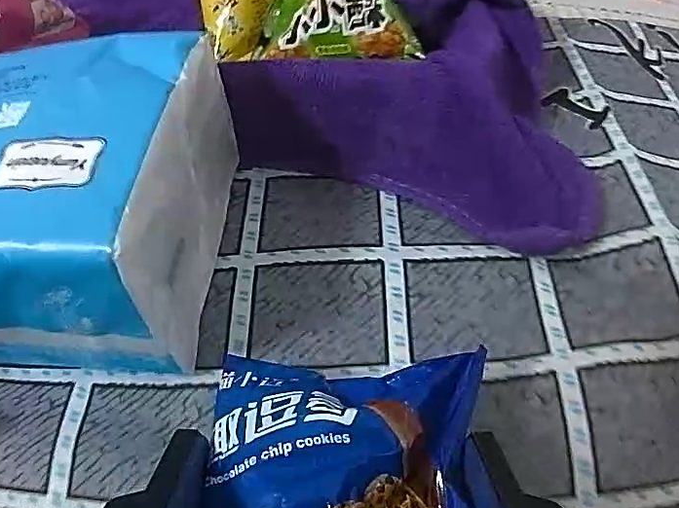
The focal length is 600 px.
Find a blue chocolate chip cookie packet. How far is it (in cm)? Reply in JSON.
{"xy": [324, 475], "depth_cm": 10.4}
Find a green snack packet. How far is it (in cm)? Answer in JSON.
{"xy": [335, 5], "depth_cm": 19.9}
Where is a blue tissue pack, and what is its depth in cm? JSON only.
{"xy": [17, 207], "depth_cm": 11.5}
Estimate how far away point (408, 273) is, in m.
0.17
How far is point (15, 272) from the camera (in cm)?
11.3
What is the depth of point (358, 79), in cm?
17.3
